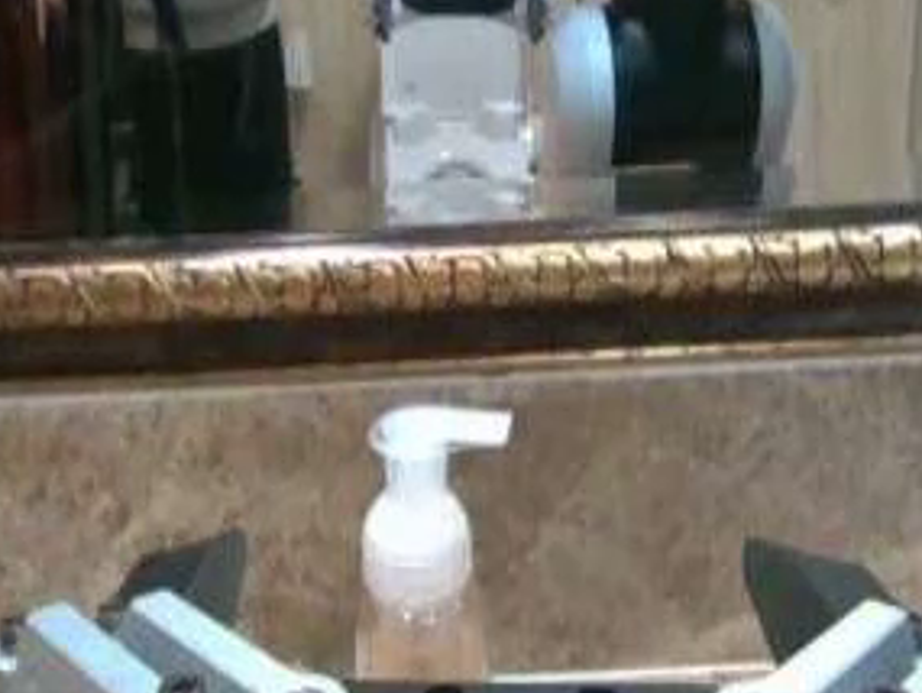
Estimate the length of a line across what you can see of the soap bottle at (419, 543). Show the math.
Physical size ≈ 3.7 cm
Edge pixels: (362, 538), (472, 548)
Size in the image = √((472 - 362)² + (548 - 538)²) = 110 px
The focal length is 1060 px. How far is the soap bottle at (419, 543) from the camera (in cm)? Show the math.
Depth = focal length × physical size / size in the image = 1060 × 3.7 / 110 = 35.7 cm
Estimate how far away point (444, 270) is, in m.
0.420
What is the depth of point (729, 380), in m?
0.438
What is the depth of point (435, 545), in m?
0.350
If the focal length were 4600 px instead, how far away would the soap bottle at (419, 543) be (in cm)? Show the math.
Depth = focal length × physical size / size in the image = 4600 × 3.7 / 110 = 154.7 cm
